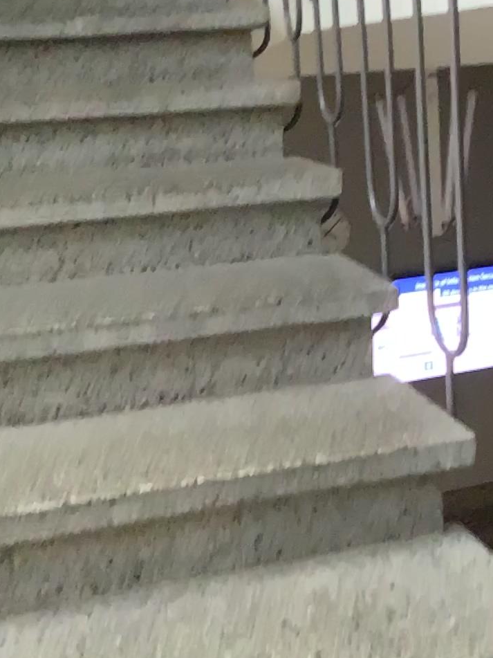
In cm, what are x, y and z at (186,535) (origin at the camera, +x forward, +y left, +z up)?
(153, 8, -29)

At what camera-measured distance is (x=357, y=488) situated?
5.13ft

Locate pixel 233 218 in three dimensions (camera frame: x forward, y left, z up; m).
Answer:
(2.11, 0.02, 0.21)

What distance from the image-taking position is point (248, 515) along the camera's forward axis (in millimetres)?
1541

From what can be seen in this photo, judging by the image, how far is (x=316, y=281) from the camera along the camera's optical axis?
5.88ft

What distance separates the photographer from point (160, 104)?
2.33 metres

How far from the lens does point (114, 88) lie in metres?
2.38

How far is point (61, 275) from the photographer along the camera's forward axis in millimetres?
1900

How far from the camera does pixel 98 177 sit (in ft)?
6.85

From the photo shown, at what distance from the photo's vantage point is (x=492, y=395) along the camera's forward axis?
5.13 feet

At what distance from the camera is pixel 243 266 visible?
5.95 ft

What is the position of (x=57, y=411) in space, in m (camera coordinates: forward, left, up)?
(1.74, 0.30, -0.13)

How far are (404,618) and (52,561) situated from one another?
0.48 metres
